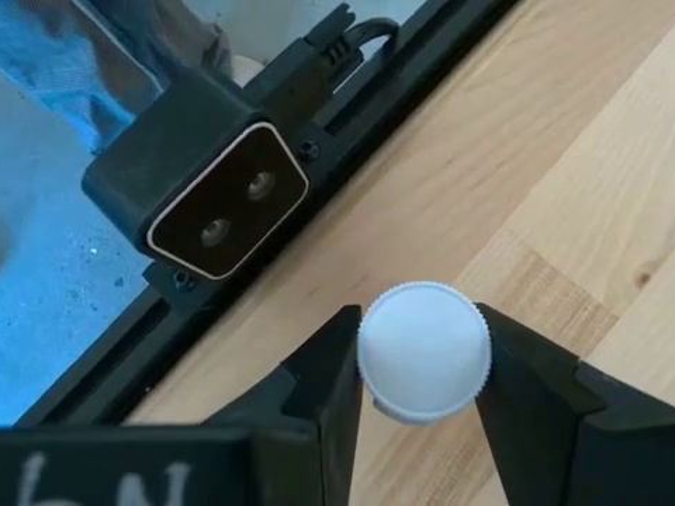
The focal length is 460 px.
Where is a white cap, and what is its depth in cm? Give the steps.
Pixel: (423, 342)
Endpoints: (393, 288), (454, 412)
Span in the image = sqrt((454 - 393)**2 + (412 - 288)**2) = 138 px
Physical span ~ 2.6 cm
Depth = focal length * physical span / span in the image = 460 * 2.6 / 138 = 8.7 cm
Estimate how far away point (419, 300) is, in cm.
9.2
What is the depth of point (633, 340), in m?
0.140
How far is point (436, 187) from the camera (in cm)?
16.0
